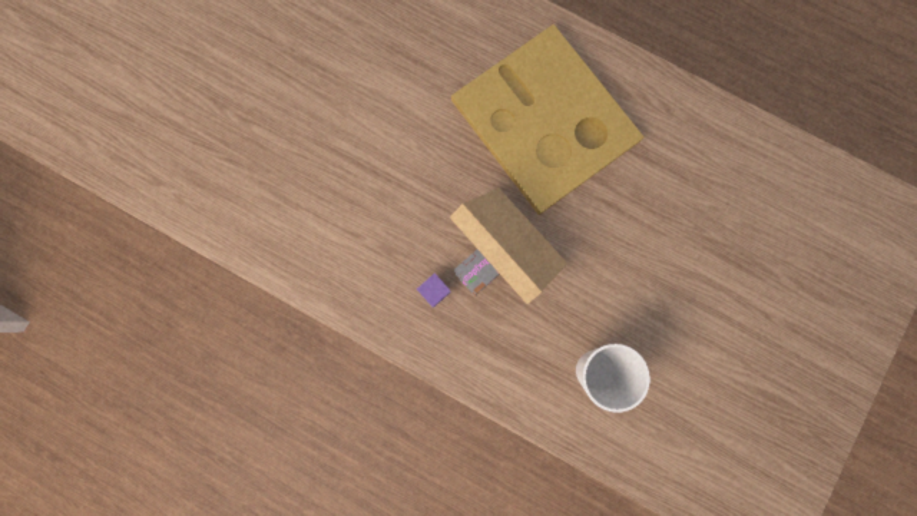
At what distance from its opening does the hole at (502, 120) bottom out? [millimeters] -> Approx. 8 mm.
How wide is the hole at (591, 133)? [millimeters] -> Approx. 48 mm.
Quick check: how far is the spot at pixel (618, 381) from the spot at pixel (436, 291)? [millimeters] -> Approx. 279 mm.
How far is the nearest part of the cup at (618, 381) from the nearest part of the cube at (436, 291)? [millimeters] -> Approx. 199 mm.
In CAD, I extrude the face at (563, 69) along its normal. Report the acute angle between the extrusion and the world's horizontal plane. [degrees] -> Approx. 90°.
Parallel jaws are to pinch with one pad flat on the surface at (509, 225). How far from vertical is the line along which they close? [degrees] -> Approx. 55°.
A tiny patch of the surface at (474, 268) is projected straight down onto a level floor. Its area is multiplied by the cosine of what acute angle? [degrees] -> Approx. 0°.
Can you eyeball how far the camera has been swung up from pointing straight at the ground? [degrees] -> Approx. 7°.
